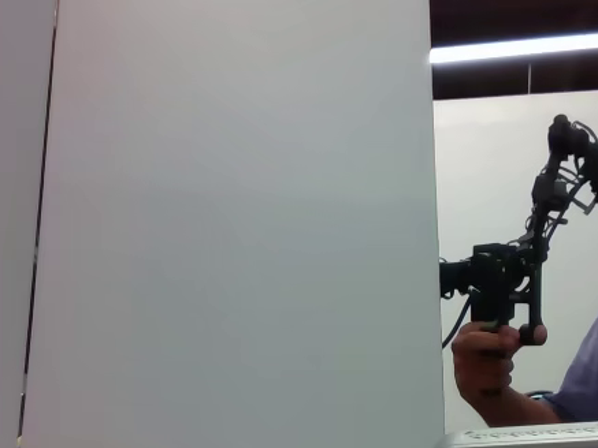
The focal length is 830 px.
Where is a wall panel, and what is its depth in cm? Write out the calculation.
Pixel: (230, 325)
Edges: (33, 325), (439, 325)
Apparent size = 439 - 33 = 406 px
Real size ≈ 39.1 cm
Depth = focal length * real size / apparent size = 830 * 39.1 / 406 = 79.9 cm
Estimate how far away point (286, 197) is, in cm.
84.1
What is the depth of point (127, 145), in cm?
84.6
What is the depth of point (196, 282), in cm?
81.8
